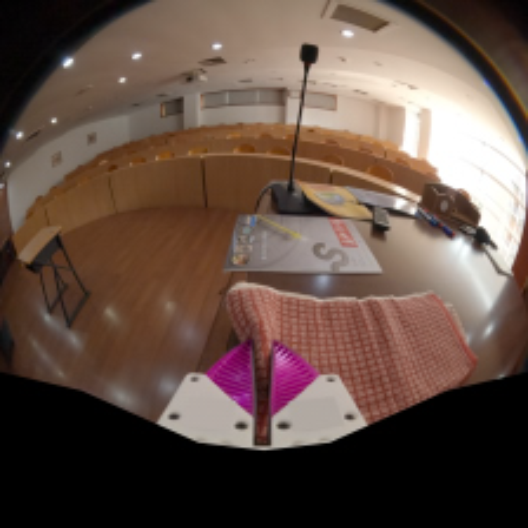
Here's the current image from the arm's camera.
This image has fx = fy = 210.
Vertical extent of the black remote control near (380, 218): 1.6 centimetres.
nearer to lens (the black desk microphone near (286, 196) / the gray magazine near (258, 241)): The gray magazine.
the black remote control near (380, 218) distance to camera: 48.6 centimetres.
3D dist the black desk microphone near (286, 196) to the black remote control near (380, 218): 26.6 centimetres.
